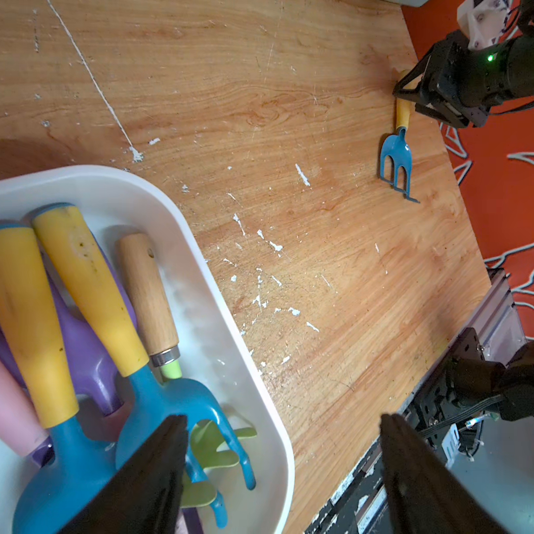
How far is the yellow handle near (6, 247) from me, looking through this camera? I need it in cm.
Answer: Close to 15.1 centimetres.
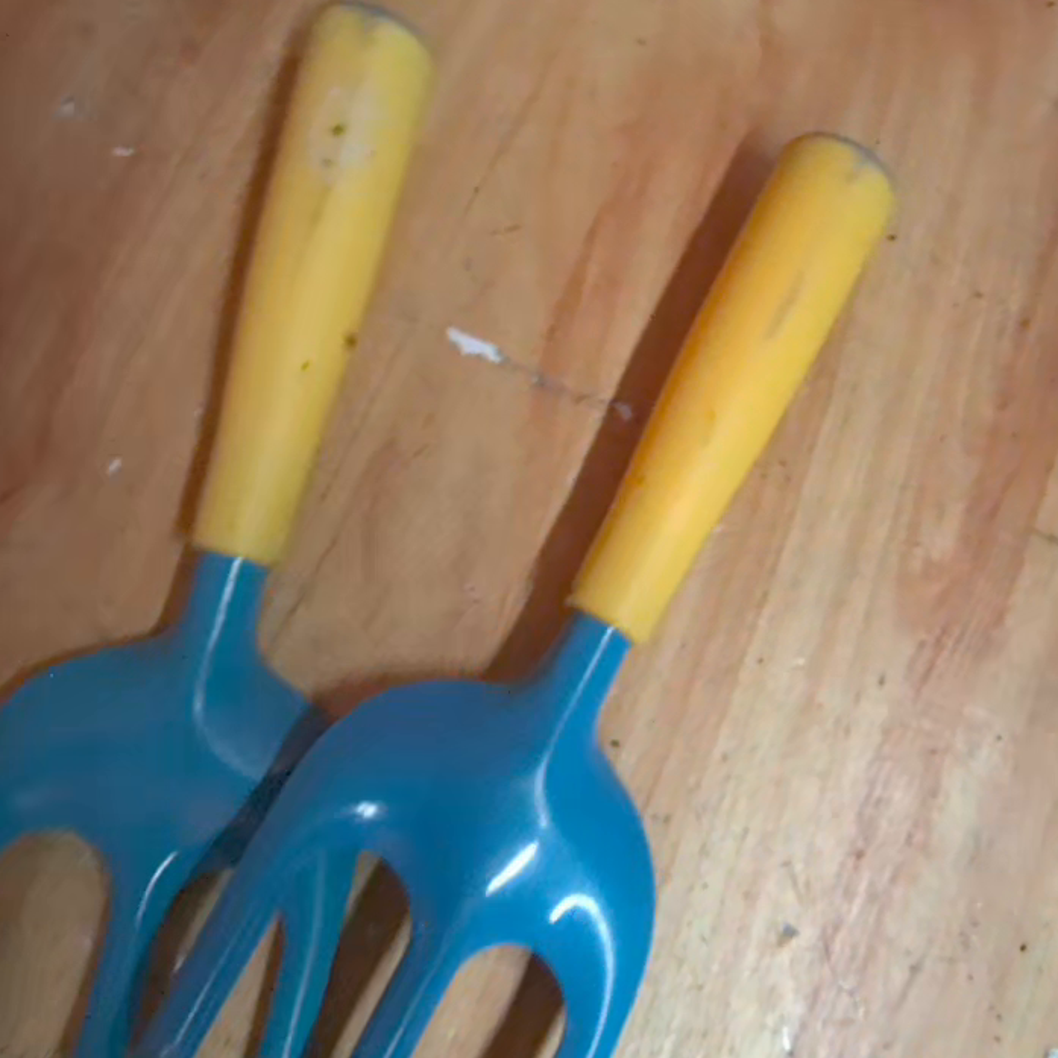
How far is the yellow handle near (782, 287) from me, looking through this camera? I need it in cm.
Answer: Close to 19.6 centimetres.
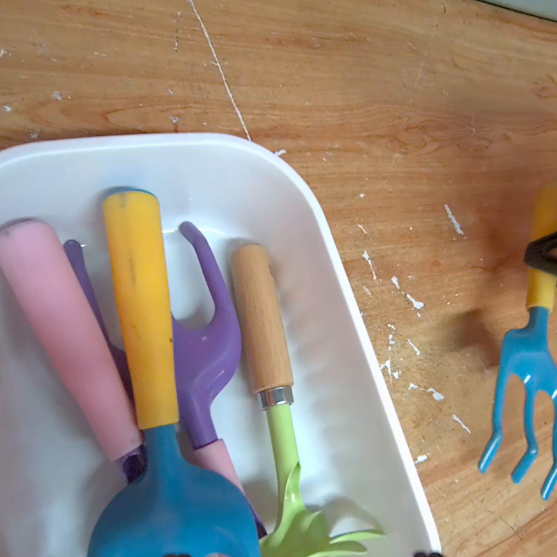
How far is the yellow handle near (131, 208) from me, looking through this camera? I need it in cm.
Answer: Close to 19.3 centimetres.
